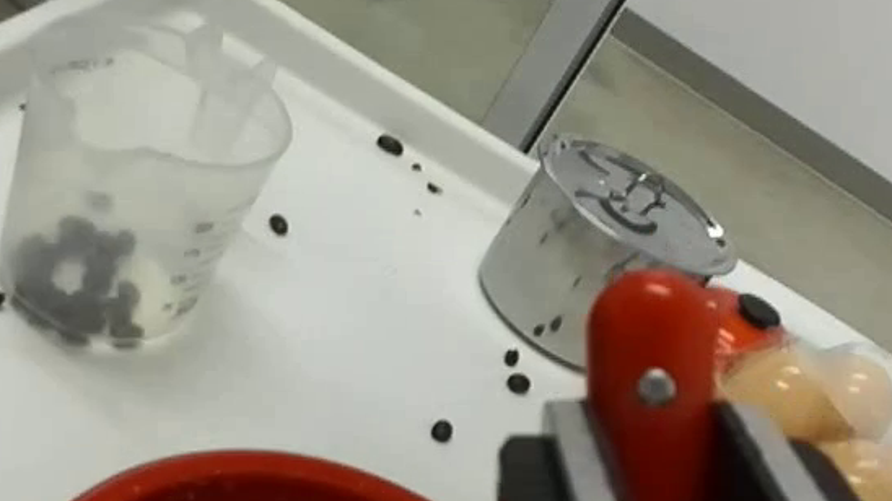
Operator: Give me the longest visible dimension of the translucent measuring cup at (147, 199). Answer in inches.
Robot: 4.7
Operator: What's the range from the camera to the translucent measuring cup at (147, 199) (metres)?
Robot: 0.349
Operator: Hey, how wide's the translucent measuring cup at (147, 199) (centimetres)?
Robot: 7.0
